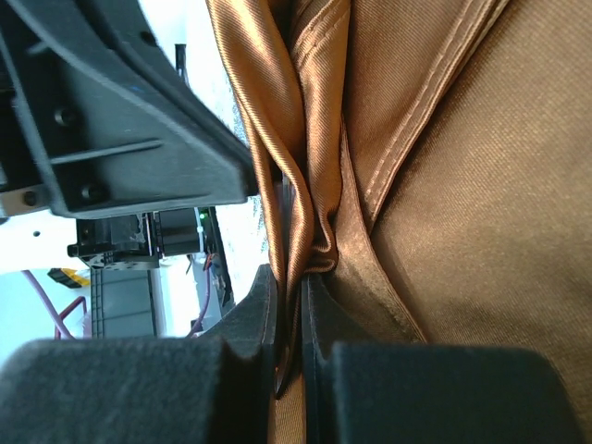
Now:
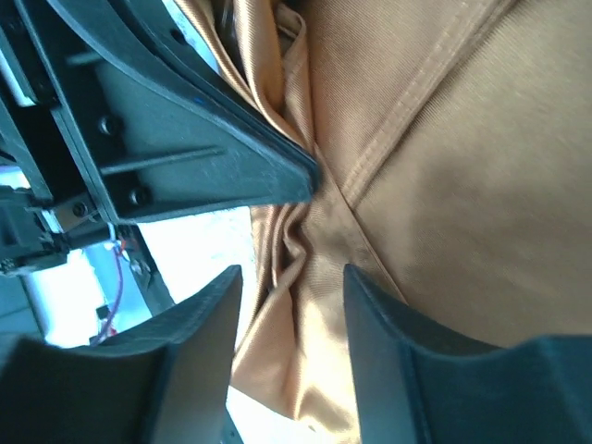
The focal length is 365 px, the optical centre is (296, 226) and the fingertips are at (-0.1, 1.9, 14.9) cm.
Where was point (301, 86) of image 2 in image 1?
[328, 64]
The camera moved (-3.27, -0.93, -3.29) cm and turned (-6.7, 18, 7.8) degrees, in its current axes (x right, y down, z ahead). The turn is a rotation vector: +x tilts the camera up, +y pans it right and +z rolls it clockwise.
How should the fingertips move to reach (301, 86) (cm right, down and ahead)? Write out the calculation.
Same point in image 1: (328, 64)
Lens distortion: small
Corrected for the turn = (328, 64) rotated by (6.7, -18, -7.8) degrees = (182, 8)
Parallax in x = 182 − 301 = -119 px
Pixels from centre = 182 − 296 = -114 px
Depth = (focal length × move right − pixels from centre × move ahead) ÷ parallax = (365 × (-3.27) − (-114) × (-3.29)) ÷ (-119) = (-1193.55 − 375.06) ÷ (-119) = -1568.61 ÷ (-119) = 13.2 cm
Right of the camera = (x − centre x) × depth ÷ focal length = (301 − 296) × 13.2 ÷ 365 = 0.2 cm
Down from the camera = (y − centre y) × depth ÷ focal length = (86 − 226) × 13.2 ÷ 365 = -5.1 cm
Offset = (right, down, depth) − fingertips = (0.2, -5.1, 13.2) − (-0.1, 1.9, 14.9) = (0.3, -7.0, -1.7) cm
Is that point where the fingertips would close? no
